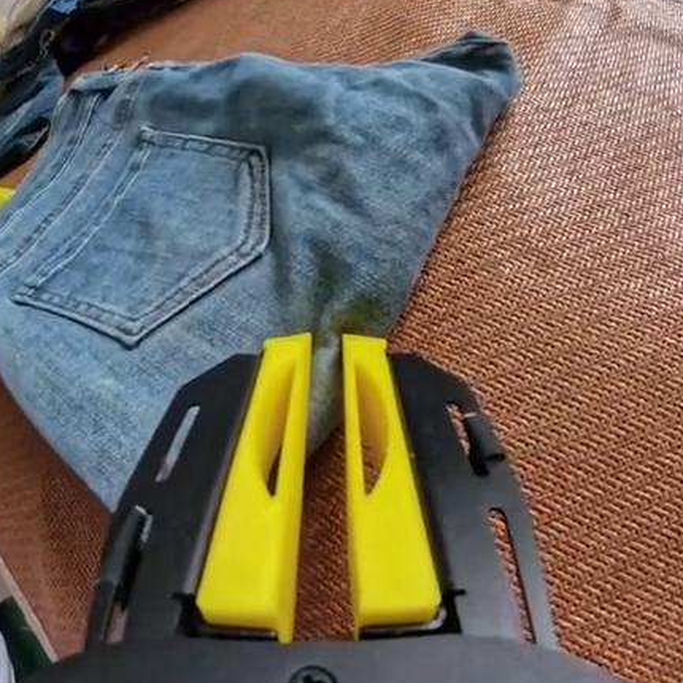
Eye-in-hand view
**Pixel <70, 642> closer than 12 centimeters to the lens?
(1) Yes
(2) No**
(2)

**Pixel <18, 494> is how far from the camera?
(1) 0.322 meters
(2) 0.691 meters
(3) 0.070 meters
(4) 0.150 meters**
(1)

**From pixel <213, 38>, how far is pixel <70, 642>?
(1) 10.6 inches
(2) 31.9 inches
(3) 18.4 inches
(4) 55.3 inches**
(2)

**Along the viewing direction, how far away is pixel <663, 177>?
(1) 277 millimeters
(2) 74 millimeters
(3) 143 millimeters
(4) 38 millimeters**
(1)

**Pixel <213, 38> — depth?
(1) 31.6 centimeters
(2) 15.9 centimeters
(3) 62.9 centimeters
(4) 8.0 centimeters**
(3)

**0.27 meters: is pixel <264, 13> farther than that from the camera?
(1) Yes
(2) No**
(1)

